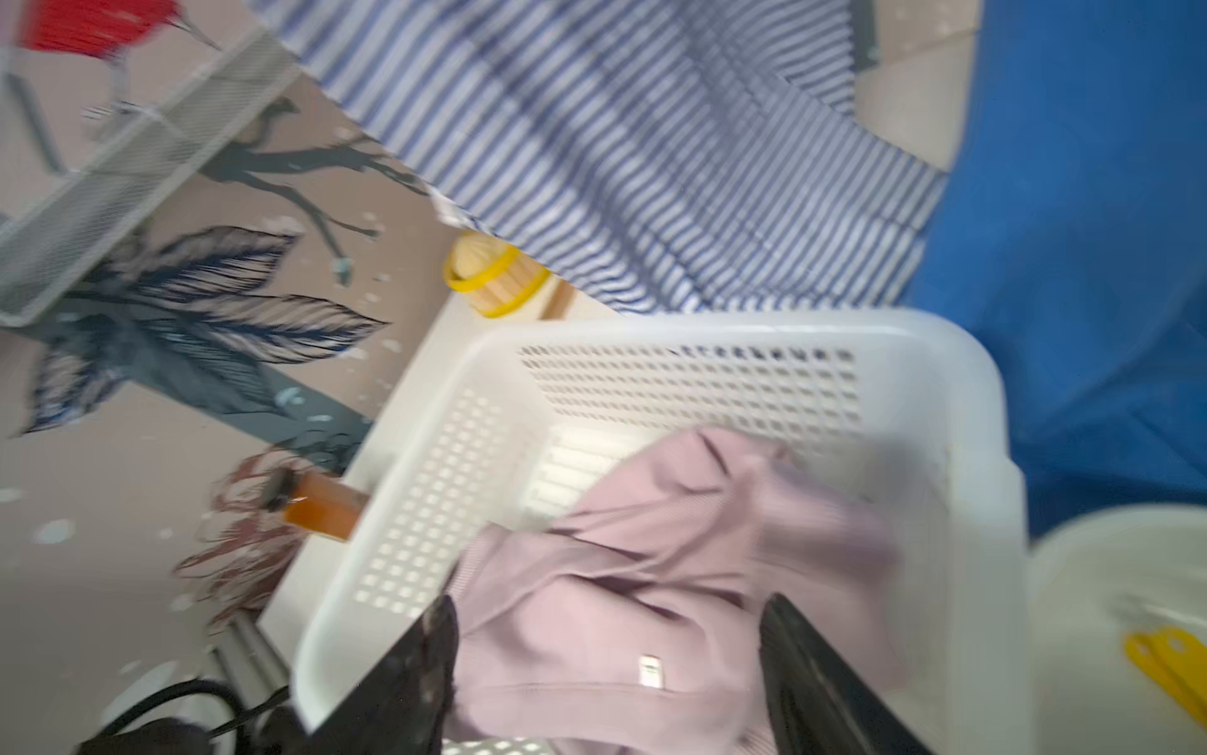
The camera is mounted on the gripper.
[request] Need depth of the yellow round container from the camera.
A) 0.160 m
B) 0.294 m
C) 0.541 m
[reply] C
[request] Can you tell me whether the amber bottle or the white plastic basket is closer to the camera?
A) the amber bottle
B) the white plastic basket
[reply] B
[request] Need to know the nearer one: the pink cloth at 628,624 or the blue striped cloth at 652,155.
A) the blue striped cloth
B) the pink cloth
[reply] B
